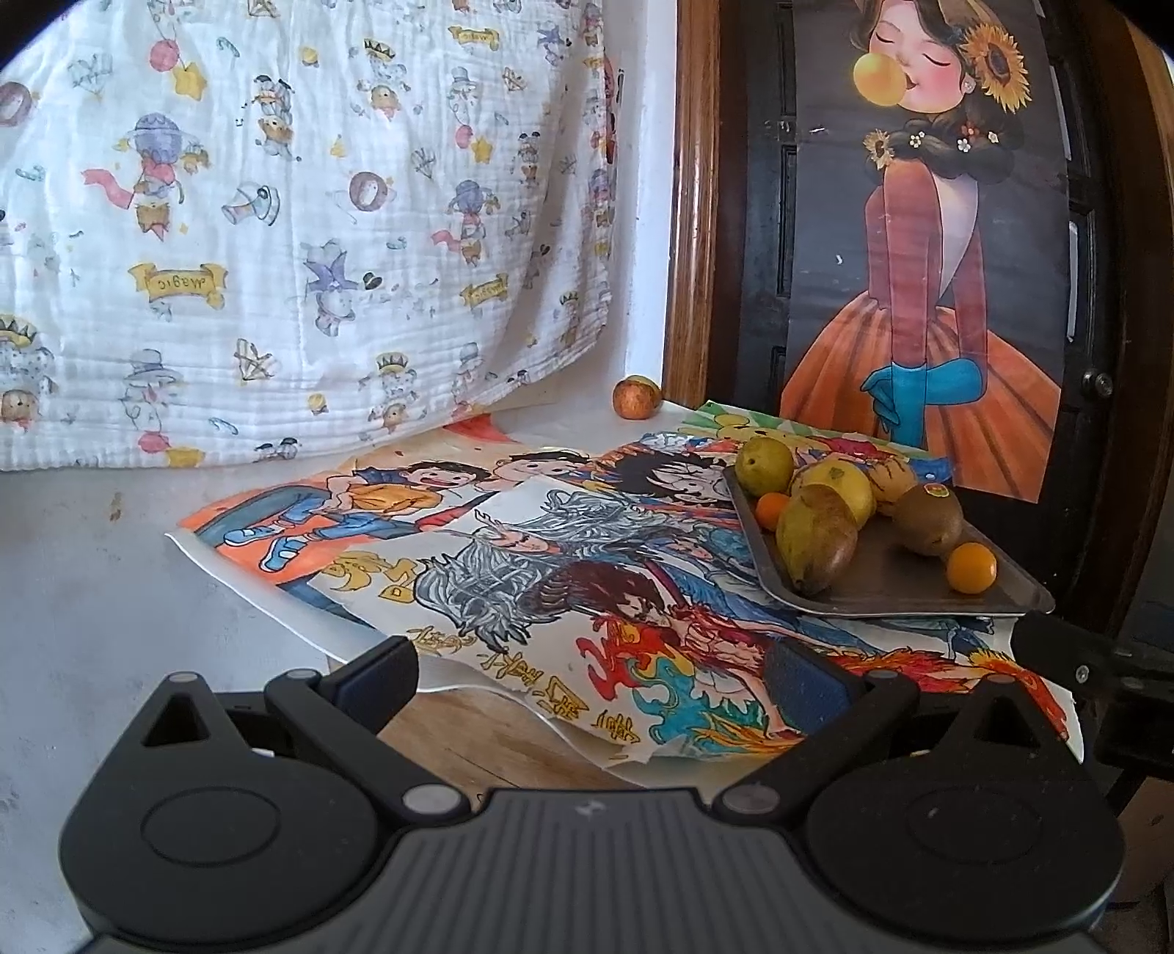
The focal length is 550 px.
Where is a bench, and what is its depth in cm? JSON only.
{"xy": [502, 740], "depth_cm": 18.3}
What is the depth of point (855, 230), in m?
0.85
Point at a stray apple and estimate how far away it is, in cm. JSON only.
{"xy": [637, 397], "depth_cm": 77.6}
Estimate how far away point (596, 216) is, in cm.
66.4
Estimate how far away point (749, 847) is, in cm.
5.0
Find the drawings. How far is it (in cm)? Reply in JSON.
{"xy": [514, 558], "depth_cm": 31.1}
